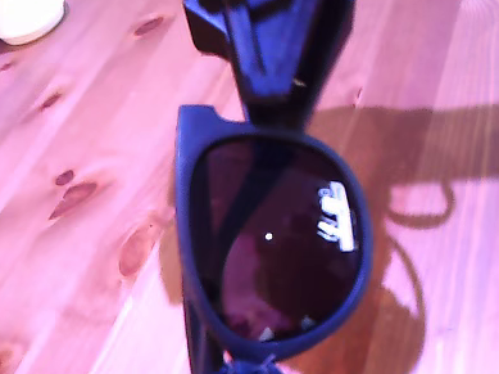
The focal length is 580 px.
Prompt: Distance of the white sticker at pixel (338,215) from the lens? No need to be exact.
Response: 6 in

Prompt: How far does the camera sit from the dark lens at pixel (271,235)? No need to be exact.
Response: 5 in

